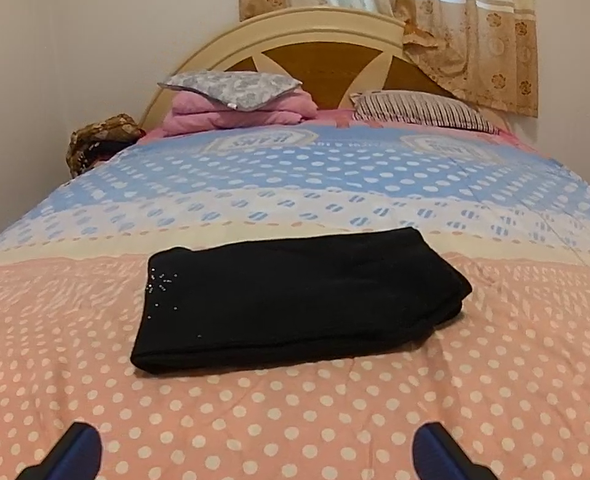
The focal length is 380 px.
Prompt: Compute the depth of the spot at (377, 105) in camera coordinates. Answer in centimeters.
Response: Somewhere near 152.2 cm.

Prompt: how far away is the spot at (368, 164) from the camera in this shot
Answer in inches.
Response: Estimated at 32.6 in.

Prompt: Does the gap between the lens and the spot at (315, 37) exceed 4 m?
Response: no

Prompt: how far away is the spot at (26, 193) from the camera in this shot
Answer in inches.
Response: Depth: 58.7 in.

